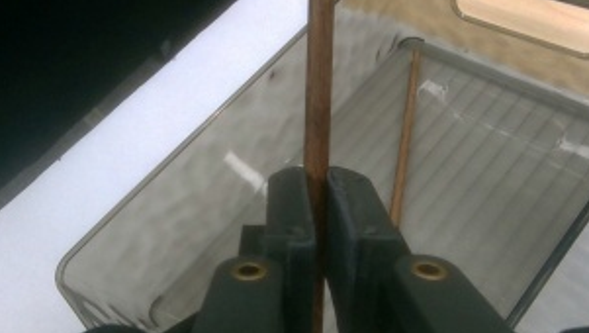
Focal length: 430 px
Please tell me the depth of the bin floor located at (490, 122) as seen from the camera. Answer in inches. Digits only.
10.0
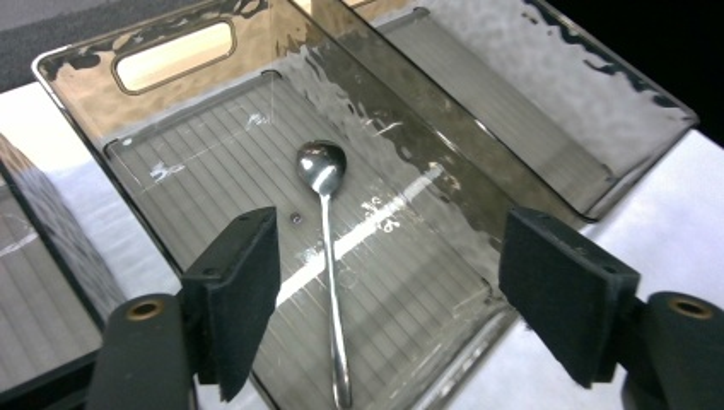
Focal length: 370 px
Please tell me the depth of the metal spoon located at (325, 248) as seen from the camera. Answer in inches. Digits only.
9.7
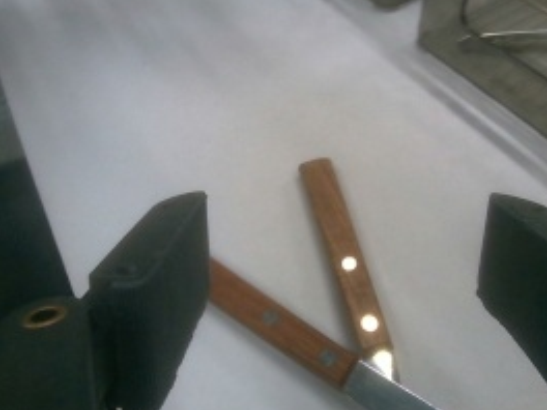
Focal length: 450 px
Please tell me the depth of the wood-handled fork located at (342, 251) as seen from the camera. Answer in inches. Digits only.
7.5
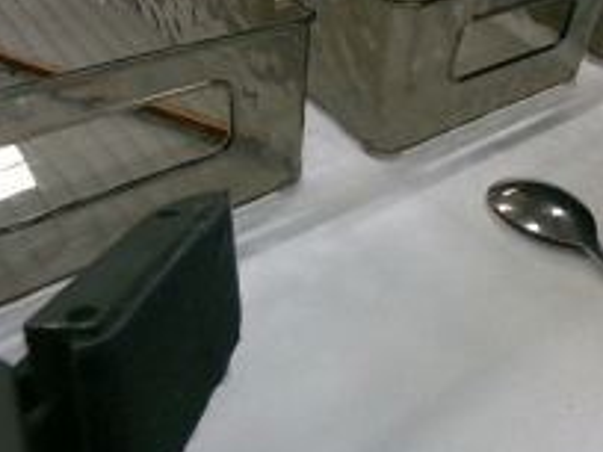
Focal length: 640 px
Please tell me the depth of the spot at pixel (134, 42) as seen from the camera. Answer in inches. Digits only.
13.6
